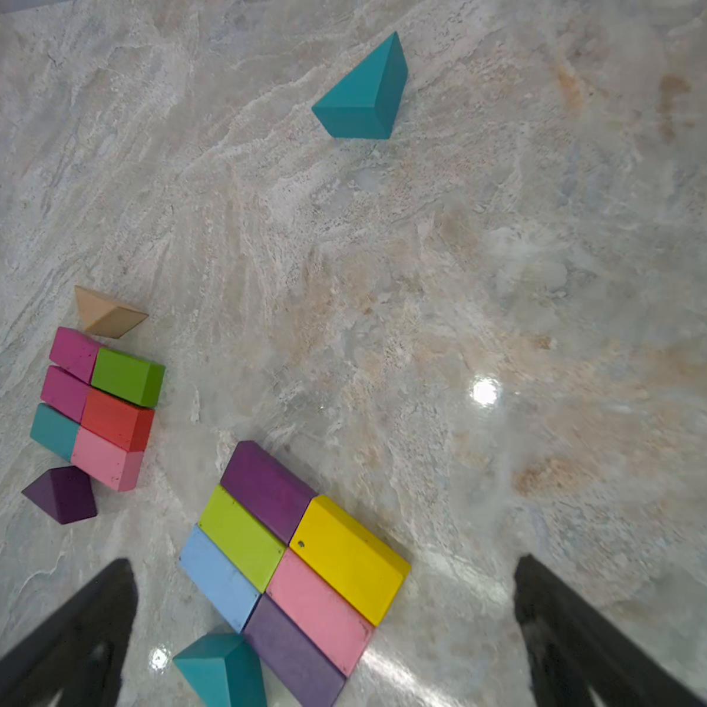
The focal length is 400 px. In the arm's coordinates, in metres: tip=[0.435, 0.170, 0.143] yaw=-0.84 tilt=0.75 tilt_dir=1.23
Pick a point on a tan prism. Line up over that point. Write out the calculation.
Tan prism: at (109, 313)
Going straight down, the gripper lands at: (431, 497)
Gap right in the picture ~ -0.229 m
Gap up in the picture ~ 0.111 m
Picture right, in the arm's axes = (cos(yaw), sin(yaw)) = (cos(-0.84), sin(-0.84)) = (0.667, -0.745)
Picture up, in the arm's axes = (-sin(yaw), cos(yaw)) = (0.745, 0.667)
Move = gap right * picture right + gap up * picture up = -0.229 * (0.667, -0.745) + 0.111 * (0.745, 0.667) = (-0.070, 0.245) m
New position = tip + move = (0.435, 0.170) + (-0.070, 0.245) = (0.365, 0.415) m
Distance to move = sqrt((-0.070)**2 + 0.245**2) = 0.255 m
Lined up already (within 0.02 m)? 0.255 >= 0.02, so no
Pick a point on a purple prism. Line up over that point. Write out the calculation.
Purple prism: at (62, 496)
Going straight down, the gripper lands at: (431, 497)
Gap right in the picture ~ -0.273 m
Gap up in the picture ~ -0.016 m
Picture right, in the arm's axes = (cos(yaw), sin(yaw)) = (cos(-0.84), sin(-0.84)) = (0.667, -0.745)
Picture up, in the arm's axes = (-sin(yaw), cos(yaw)) = (0.745, 0.667)
Move = gap right * picture right + gap up * picture up = -0.273 * (0.667, -0.745) + (-0.016) * (0.745, 0.667) = (-0.194, 0.193) m
New position = tip + move = (0.435, 0.170) + (-0.194, 0.193) = (0.241, 0.363) m
Distance to move = sqrt((-0.194)**2 + 0.193**2) = 0.274 m
Lined up already (within 0.02 m)? 0.274 >= 0.02, so no
